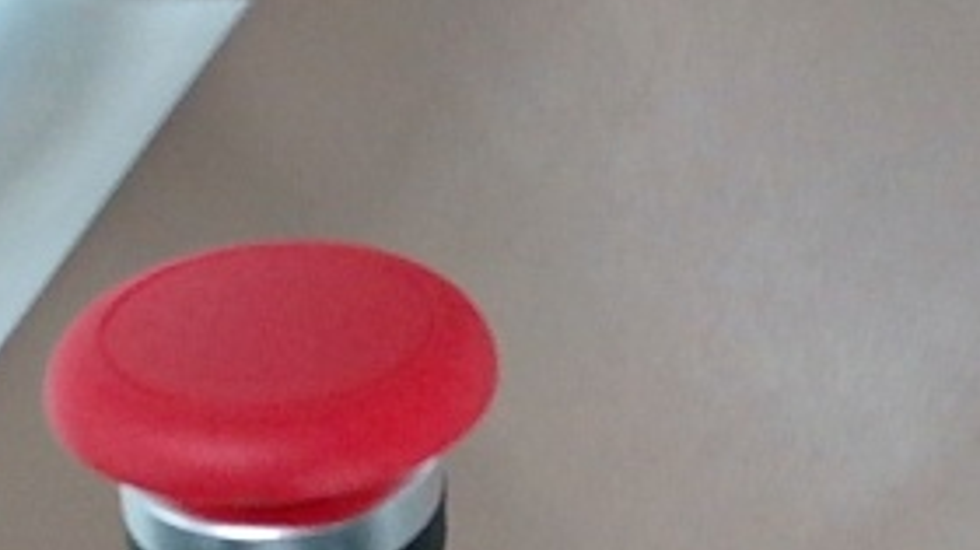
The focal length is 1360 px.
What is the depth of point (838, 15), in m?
0.486
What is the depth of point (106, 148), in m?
0.423
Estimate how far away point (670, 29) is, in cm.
48.8
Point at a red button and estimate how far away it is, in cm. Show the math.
Pixel: (253, 383)
Endpoints: (47, 383), (495, 383)
Size in pixels = 495 - 47 = 448 px
Real size ≈ 3.9 cm
Distance = focal length × real size / size in pixels = 1360 × 3.9 / 448 = 11.8 cm
